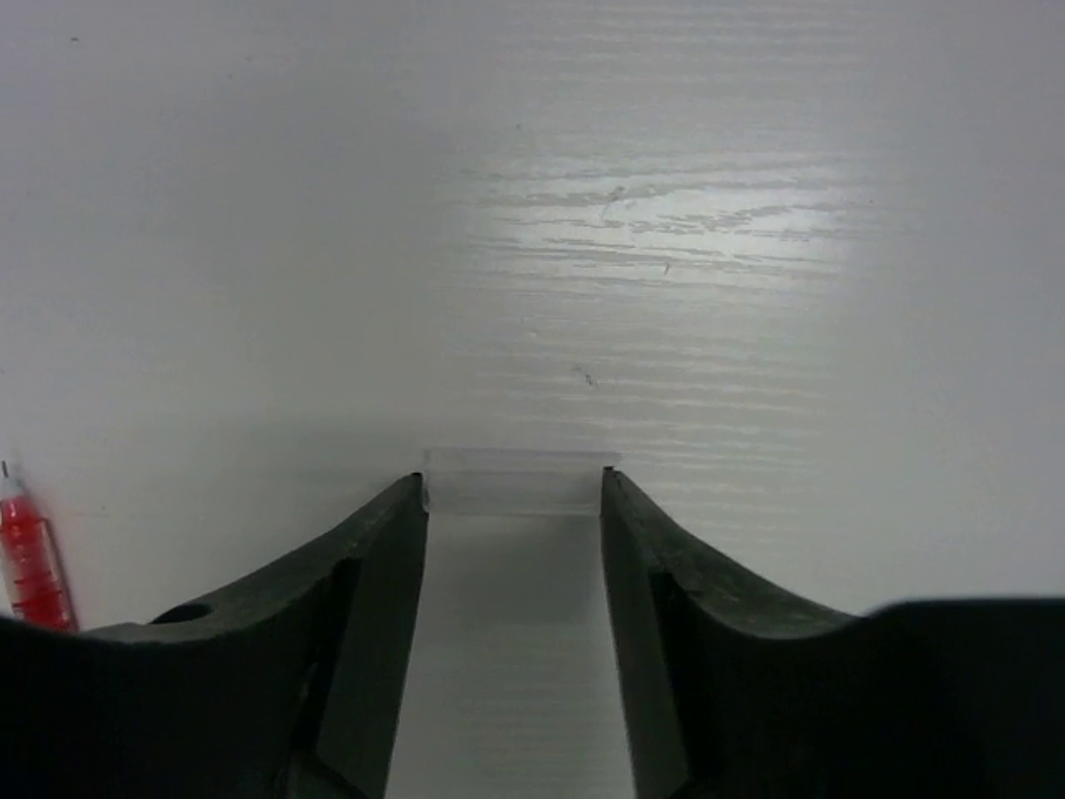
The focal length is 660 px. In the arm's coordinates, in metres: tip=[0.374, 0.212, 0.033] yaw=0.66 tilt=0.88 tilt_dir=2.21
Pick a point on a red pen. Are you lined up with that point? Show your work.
Red pen: at (35, 581)
Where the gripper would land, going straight down: (513, 484)
Offset right in the picture ≈ -0.112 m
Offset up in the picture ≈ -0.021 m
Picture right, in the arm's axes = (cos(yaw), sin(yaw)) = (cos(0.66), sin(0.66)) = (0.790, 0.613)
Picture up, in the arm's axes = (-sin(yaw), cos(yaw)) = (-0.613, 0.790)
Move = offset right × picture right + offset up × picture up = -0.112 × (0.790, 0.613) + (-0.021) × (-0.613, 0.790) = (-0.076, -0.085) m
Target = tip + move = (0.374, 0.212) + (-0.076, -0.085) = (0.298, 0.127) m
Length of the move = √((-0.076)² + (-0.085)²) = 0.114 m
Lined up (within 0.02 m)? 0.114 ≥ 0.02, so no
